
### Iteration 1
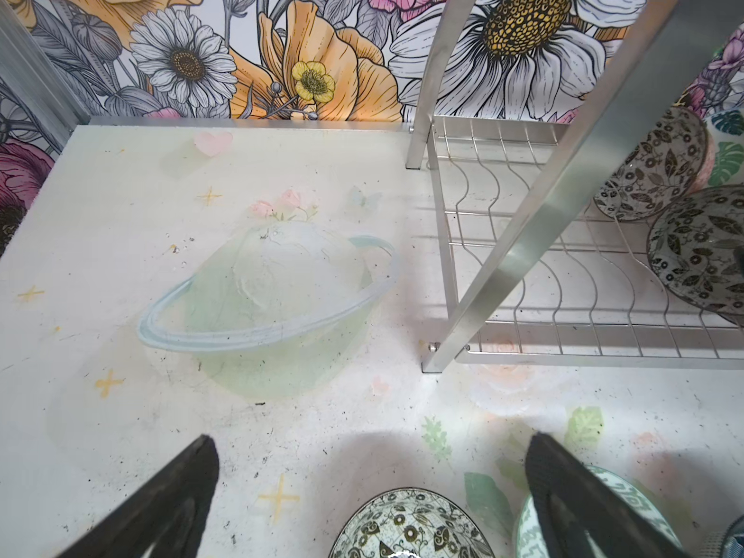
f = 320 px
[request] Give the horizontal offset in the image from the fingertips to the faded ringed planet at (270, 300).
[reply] 10.8cm to the left

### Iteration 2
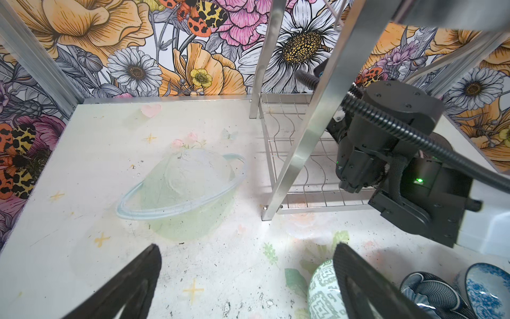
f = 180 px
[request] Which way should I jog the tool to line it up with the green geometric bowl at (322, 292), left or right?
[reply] right
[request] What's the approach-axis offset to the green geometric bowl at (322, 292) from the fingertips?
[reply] 10.5cm

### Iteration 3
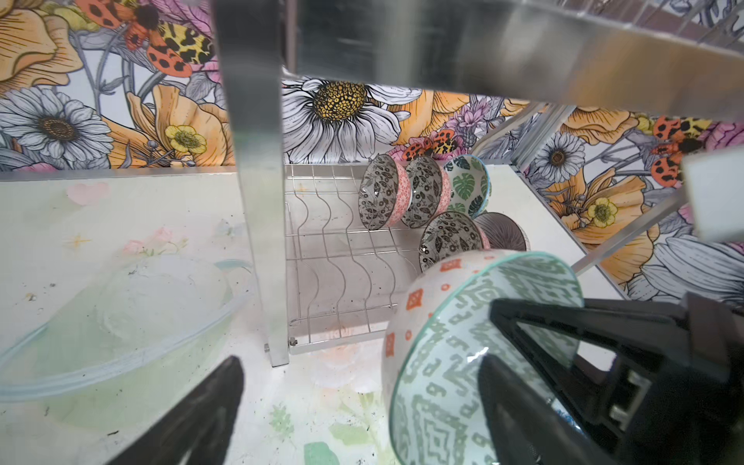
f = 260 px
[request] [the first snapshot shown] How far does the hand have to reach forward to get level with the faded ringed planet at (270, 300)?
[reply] 23.5cm
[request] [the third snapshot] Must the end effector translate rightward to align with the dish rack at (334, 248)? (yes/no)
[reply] no
